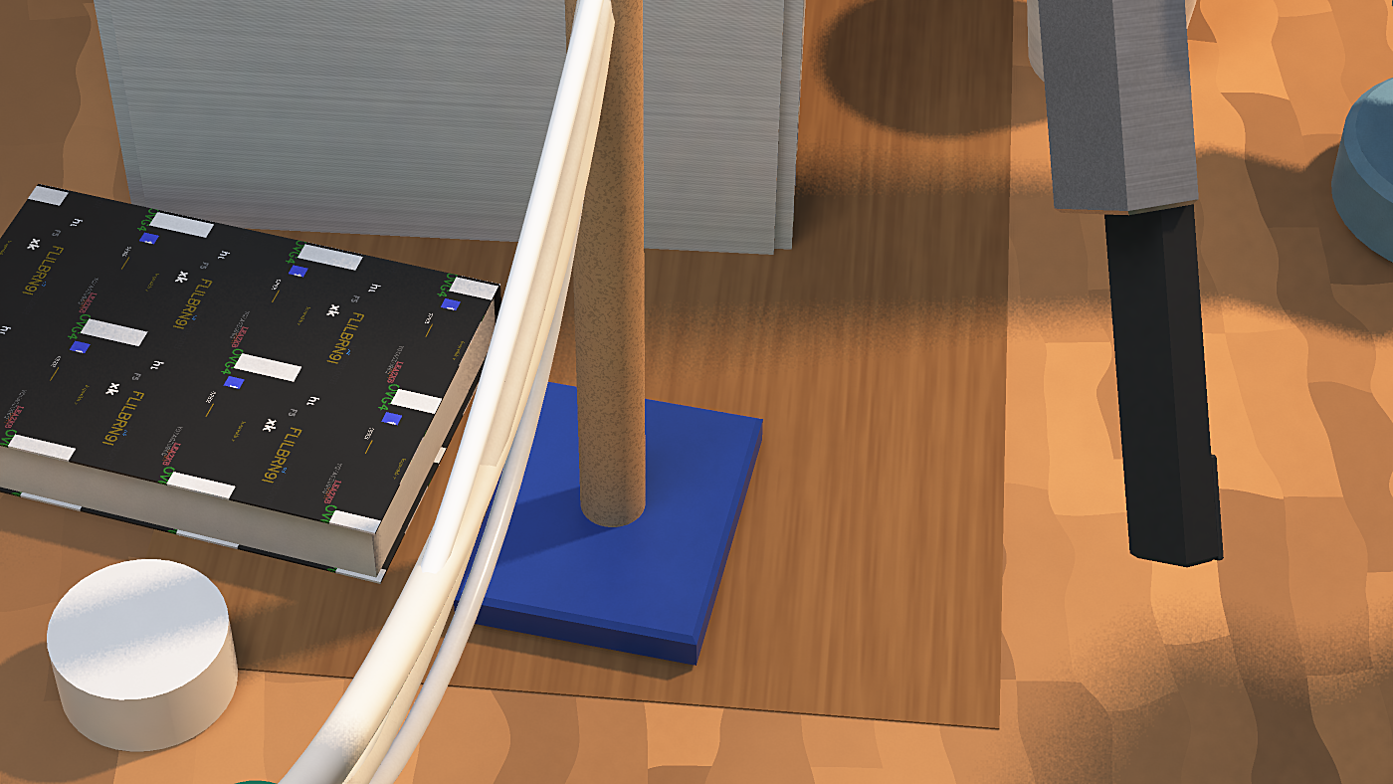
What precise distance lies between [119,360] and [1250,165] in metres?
0.453

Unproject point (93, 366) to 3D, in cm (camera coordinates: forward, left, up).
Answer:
(99.1, 21.6, 0.9)

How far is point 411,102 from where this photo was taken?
3.377 feet

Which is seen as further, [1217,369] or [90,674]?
[1217,369]

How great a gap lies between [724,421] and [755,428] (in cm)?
1.1

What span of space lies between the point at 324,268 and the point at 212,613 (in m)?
0.167

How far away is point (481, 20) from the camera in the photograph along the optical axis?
99.9 cm

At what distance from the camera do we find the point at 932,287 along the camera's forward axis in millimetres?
1062

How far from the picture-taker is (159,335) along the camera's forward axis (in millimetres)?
1002

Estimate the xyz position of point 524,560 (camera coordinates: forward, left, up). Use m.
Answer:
(0.946, 0.059, -0.058)

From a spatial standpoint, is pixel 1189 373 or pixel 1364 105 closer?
pixel 1189 373

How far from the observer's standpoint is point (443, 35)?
3.297ft

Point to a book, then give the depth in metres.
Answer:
(229, 379), 0.987 metres

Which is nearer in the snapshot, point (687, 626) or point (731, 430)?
point (687, 626)

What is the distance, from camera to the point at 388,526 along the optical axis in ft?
3.145

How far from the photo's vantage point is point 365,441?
0.967m

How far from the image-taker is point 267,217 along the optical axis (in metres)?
1.076

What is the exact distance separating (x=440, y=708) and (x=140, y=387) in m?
0.167
